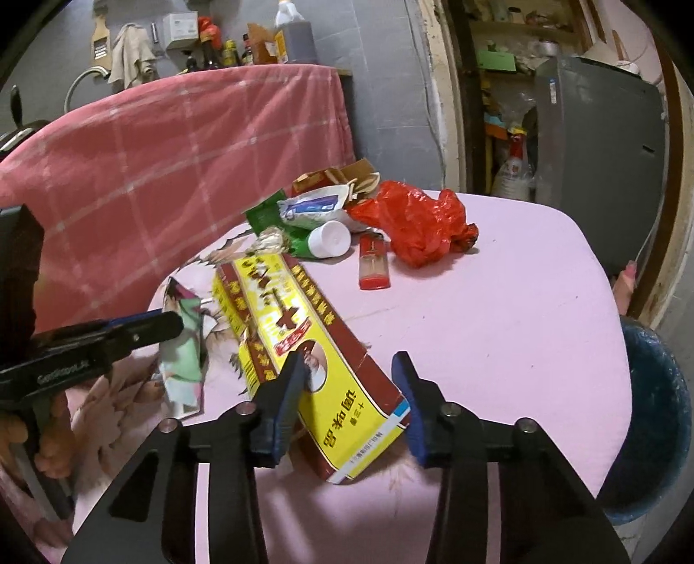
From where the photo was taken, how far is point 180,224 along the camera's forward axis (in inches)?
11.89

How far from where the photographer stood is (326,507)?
86mm

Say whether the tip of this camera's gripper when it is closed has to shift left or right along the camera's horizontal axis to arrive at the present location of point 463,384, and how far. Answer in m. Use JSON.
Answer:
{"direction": "right", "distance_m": 0.057}

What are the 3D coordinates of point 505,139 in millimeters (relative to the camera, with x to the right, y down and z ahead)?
(881, -819, 1097)

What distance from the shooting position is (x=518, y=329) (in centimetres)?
13.3

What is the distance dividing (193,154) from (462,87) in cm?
62.1

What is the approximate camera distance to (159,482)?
0.04 meters

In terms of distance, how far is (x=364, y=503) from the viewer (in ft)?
0.28

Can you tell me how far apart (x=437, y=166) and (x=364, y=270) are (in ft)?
1.69

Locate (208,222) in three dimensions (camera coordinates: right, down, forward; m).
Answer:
(-0.194, -0.095, 0.339)

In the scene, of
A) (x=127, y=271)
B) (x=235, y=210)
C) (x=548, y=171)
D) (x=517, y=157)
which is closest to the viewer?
(x=127, y=271)

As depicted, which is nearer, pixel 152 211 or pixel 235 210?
pixel 152 211

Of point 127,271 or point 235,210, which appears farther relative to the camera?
point 235,210

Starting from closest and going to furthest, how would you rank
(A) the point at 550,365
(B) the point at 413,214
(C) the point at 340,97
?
(A) the point at 550,365, (B) the point at 413,214, (C) the point at 340,97

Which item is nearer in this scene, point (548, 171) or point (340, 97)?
point (340, 97)

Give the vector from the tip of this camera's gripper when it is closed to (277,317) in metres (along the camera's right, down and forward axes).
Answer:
(-0.036, -0.022, 0.007)

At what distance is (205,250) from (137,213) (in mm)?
110

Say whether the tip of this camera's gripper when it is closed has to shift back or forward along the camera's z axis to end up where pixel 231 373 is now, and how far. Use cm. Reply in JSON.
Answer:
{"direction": "forward", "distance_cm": 2.6}

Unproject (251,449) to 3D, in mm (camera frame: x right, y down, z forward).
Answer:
(-27, 46, 64)

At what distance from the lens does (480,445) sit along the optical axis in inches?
2.29

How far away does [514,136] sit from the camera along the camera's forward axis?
41.52 inches

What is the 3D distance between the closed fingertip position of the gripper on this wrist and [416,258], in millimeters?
100

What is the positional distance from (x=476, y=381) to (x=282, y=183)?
1.426ft

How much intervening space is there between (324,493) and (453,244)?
0.644 feet

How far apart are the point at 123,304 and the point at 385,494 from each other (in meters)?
0.34

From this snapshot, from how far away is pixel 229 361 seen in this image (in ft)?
0.53

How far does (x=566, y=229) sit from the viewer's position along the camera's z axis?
8.39 inches
